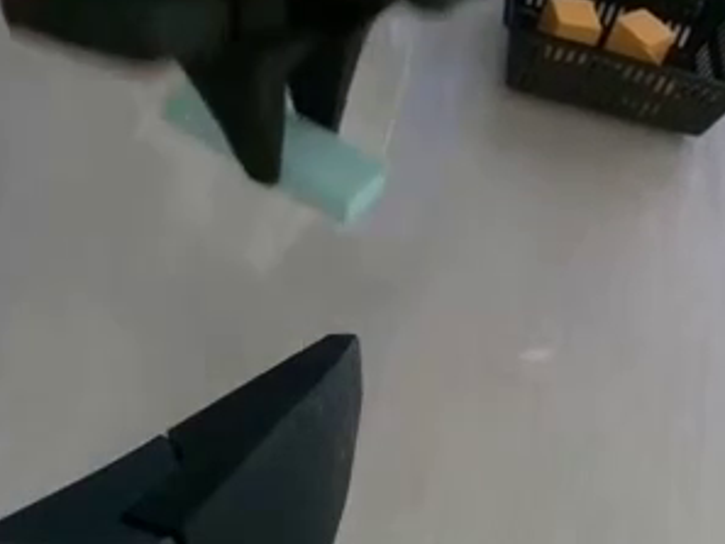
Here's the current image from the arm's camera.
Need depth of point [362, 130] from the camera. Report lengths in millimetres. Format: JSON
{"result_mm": 434}
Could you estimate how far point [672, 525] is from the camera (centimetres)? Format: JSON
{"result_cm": 31.8}
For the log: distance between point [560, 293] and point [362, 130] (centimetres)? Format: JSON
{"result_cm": 14.0}
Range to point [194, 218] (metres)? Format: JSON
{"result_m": 0.386}
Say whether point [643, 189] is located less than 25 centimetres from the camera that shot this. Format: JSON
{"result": false}
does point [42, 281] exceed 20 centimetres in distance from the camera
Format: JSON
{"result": true}
